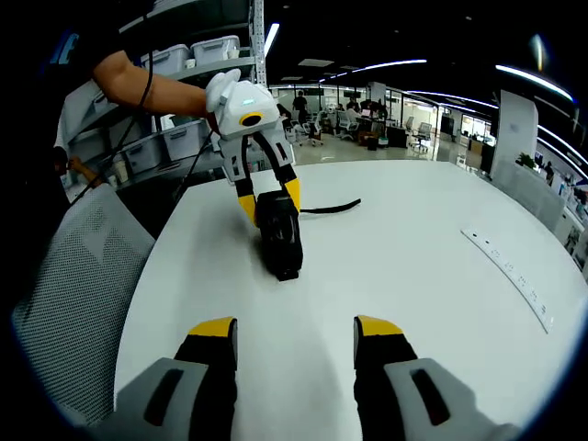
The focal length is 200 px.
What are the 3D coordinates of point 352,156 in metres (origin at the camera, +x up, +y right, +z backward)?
(1.349, 1.048, -3.437)

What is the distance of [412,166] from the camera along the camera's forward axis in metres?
0.611

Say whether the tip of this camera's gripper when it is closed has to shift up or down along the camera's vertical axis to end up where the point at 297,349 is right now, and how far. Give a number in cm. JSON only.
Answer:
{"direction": "down", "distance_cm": 5.2}

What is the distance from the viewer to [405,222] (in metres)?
0.315

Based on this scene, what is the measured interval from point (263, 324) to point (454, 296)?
235 millimetres

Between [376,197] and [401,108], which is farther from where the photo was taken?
[401,108]

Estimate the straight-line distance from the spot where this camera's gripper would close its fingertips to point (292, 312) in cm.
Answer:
7.1

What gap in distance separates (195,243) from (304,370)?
26.1 cm

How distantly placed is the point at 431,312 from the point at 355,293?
0.097m

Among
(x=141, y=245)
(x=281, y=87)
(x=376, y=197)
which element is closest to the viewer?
(x=141, y=245)

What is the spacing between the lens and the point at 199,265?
25.4 cm

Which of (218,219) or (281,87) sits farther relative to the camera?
(281,87)

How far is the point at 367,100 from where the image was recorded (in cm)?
460.0

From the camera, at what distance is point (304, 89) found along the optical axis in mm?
4961

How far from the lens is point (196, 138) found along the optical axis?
1027mm

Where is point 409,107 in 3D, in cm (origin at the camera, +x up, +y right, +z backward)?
(360.8, 337.8, -433.8)

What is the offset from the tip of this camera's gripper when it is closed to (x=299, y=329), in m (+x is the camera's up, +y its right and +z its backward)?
(-0.039, -0.001, -0.048)

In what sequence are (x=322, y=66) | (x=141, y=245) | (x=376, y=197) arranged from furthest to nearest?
(x=322, y=66), (x=376, y=197), (x=141, y=245)

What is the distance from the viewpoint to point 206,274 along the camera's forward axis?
239 mm

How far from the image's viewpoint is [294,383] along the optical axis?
127 mm

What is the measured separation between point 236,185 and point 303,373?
232 millimetres

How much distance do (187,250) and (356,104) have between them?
19.839 ft

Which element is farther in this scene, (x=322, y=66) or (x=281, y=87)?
(x=281, y=87)

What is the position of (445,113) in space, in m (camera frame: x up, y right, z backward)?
(3.453, 4.475, -3.836)

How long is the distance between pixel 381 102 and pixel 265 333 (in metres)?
6.422

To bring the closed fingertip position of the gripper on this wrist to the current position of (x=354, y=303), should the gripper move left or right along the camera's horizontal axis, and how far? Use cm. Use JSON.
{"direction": "right", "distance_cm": 5.8}

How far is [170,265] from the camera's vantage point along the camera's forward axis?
9.95 inches
